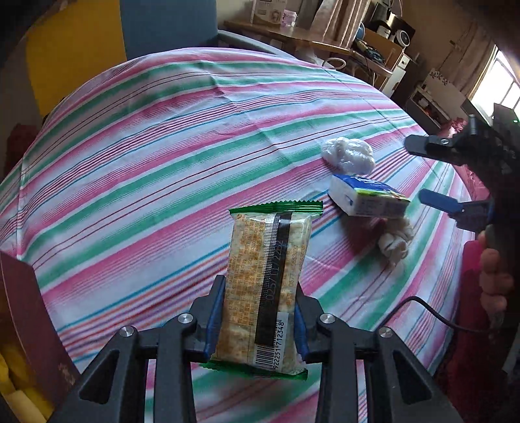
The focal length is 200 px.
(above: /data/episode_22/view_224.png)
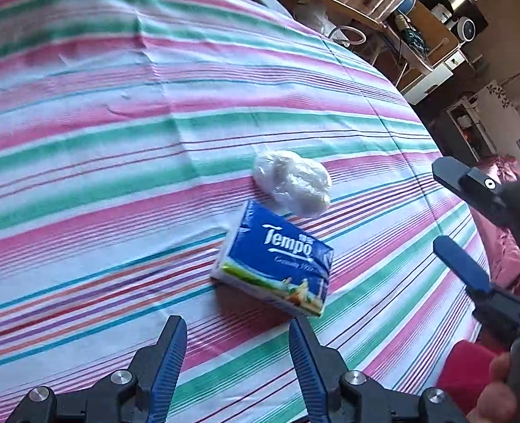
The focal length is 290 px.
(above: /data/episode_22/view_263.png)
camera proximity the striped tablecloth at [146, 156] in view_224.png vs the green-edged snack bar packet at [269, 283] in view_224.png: the green-edged snack bar packet
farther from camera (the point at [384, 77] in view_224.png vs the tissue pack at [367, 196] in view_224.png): the point at [384, 77] in view_224.png
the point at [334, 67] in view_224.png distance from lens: 74 cm
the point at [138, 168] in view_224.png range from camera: 18 cm
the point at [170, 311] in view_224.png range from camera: 13 cm
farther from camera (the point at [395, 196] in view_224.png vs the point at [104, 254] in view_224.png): the point at [395, 196] in view_224.png
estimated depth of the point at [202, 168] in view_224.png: 19 cm
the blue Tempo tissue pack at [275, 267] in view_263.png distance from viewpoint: 17 cm
